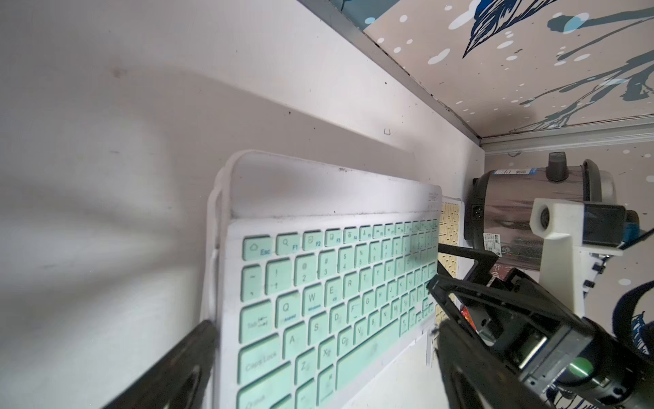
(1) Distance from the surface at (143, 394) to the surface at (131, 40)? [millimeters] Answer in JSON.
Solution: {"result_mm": 124}
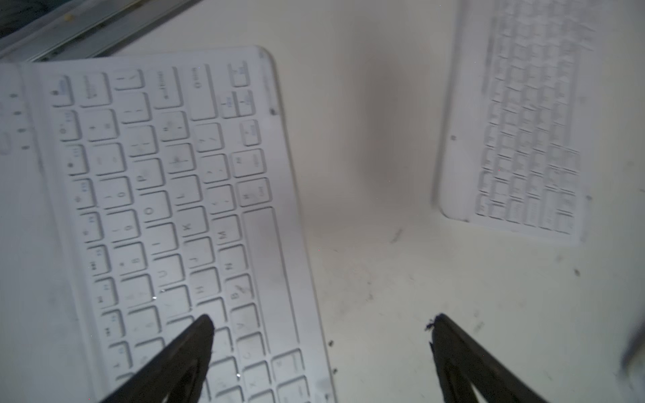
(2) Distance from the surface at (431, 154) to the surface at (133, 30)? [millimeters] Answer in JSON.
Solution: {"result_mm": 199}
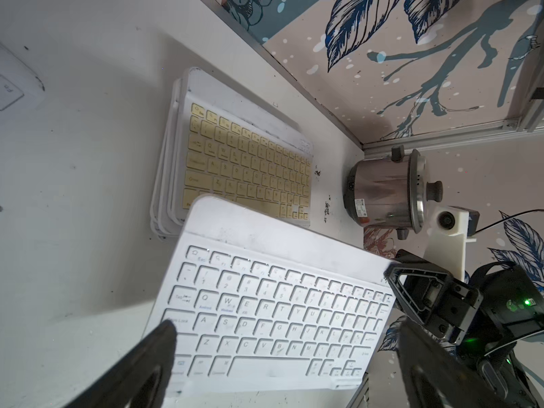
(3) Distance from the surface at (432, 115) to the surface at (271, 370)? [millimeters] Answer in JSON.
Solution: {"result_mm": 693}
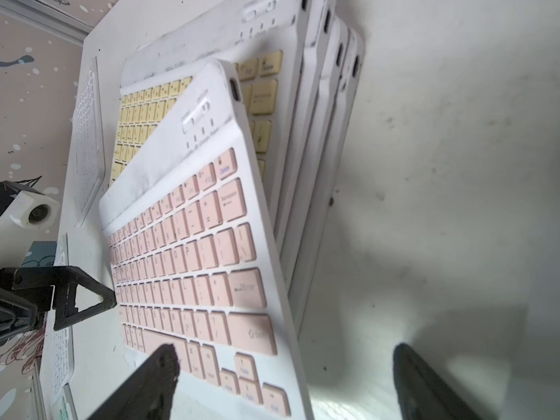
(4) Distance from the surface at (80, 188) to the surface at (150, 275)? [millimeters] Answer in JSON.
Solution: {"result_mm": 387}
